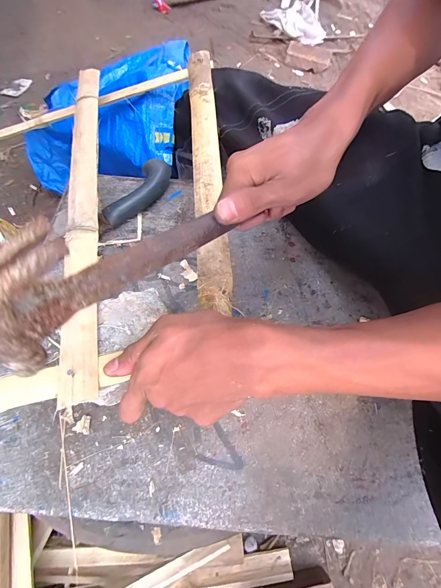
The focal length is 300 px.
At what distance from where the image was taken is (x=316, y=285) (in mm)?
412

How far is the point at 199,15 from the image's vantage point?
1.16 metres

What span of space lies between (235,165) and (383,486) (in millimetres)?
350

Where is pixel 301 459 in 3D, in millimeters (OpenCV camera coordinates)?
(86, 176, 319)

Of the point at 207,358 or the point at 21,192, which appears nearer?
the point at 207,358

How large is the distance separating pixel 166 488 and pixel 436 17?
20.28 inches

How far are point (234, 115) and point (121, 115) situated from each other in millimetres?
247

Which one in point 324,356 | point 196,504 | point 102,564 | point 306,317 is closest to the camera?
point 324,356

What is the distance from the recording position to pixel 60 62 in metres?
1.02

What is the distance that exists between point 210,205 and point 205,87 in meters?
0.23

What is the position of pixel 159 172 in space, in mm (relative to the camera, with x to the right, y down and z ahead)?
(-94, -186, 459)

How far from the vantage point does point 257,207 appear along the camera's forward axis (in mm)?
237

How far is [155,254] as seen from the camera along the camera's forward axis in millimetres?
201

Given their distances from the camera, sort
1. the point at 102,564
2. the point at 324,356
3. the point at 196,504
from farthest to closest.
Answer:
the point at 102,564, the point at 196,504, the point at 324,356

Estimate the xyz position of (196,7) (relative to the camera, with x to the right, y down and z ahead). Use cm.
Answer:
(-9.2, -111.2, 116.7)

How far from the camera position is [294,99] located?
412 mm

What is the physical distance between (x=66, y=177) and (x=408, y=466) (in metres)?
0.85

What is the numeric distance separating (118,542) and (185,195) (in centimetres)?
46.3

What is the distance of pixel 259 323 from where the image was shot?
21.5cm

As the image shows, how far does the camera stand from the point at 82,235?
0.32 meters

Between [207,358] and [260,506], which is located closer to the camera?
[207,358]

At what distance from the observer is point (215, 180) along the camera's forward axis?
1.178ft

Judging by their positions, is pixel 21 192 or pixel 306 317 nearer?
pixel 306 317
